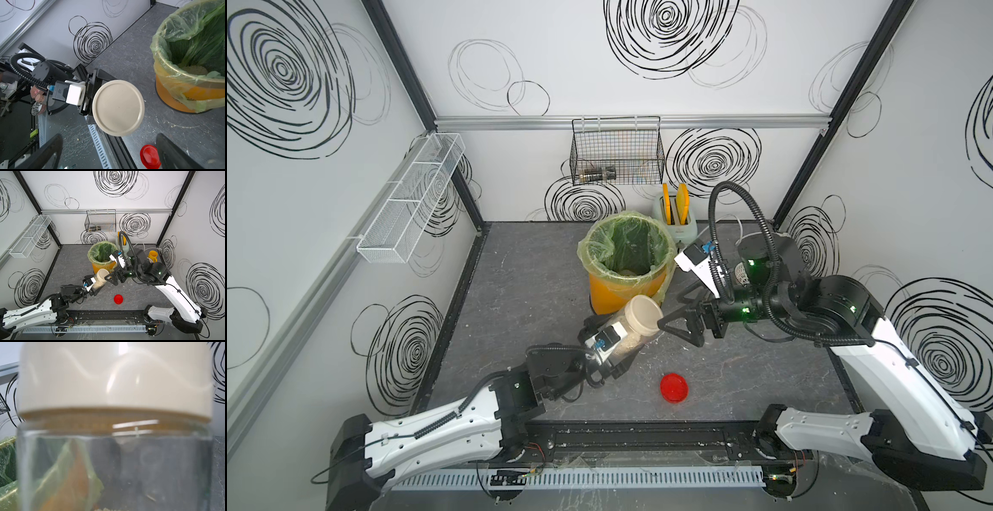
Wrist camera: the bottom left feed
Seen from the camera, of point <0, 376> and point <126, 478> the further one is point <0, 376>.
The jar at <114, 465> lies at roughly 0.078m from the camera.
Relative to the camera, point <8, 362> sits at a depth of 0.571m.
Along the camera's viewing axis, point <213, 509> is 0.338m out.
